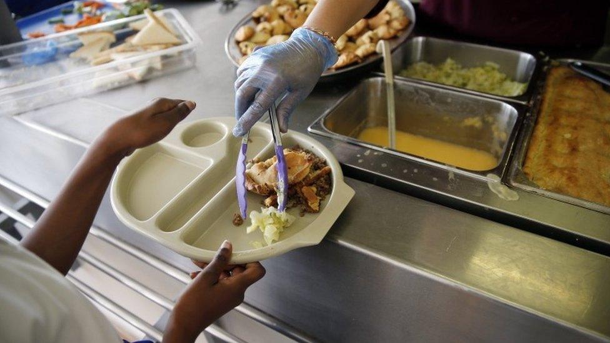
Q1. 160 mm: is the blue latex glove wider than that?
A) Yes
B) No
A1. B) No

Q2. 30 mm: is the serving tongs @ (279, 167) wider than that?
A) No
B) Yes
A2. B) Yes

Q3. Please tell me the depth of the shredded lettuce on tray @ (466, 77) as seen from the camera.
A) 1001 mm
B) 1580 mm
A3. A) 1001 mm

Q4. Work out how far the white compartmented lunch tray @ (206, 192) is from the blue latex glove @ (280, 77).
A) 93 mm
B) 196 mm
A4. B) 196 mm

